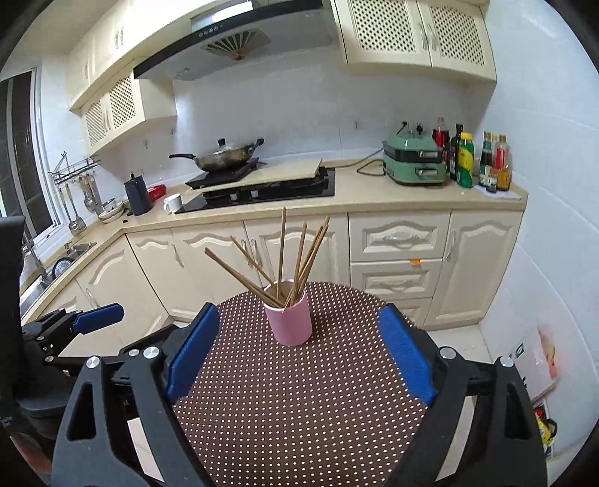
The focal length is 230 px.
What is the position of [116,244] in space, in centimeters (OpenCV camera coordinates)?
(-102.1, 0.1, 99.7)

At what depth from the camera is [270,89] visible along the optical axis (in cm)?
108.3

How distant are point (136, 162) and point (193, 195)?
80.4 cm

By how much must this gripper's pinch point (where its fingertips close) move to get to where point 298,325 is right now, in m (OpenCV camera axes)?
(-0.001, 0.111, 0.270)

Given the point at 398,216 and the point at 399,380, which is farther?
the point at 398,216

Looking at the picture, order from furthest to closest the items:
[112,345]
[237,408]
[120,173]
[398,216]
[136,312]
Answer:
[120,173] → [136,312] → [112,345] → [398,216] → [237,408]

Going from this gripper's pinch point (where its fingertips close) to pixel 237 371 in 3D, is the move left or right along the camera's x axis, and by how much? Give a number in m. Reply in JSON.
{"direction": "left", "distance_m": 0.117}

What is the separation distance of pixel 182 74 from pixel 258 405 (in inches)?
58.93

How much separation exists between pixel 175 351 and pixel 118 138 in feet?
5.625

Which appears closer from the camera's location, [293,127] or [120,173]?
[293,127]

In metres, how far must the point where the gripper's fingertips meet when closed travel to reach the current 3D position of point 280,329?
0.298

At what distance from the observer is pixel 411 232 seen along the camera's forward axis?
798 mm

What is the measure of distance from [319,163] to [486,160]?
80.0 cm

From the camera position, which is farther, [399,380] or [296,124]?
[296,124]

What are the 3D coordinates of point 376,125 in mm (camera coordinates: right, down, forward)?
(429, -653, 1101)

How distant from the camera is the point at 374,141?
1154 mm

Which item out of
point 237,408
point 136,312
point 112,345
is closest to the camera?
point 237,408

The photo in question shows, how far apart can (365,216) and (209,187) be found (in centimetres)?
69.3

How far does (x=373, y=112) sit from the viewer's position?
1067 mm

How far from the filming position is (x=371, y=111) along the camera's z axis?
1.065m

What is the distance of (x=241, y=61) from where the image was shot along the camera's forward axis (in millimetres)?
994

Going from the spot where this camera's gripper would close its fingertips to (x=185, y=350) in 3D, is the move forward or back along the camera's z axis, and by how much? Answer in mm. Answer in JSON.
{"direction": "back", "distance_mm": 50}

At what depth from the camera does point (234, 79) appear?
3.486 ft

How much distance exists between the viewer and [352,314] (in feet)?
1.544

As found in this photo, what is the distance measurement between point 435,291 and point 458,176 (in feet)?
1.751

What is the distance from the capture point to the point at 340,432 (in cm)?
25.6

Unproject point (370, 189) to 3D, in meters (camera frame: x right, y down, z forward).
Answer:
(0.285, -0.218, 0.875)
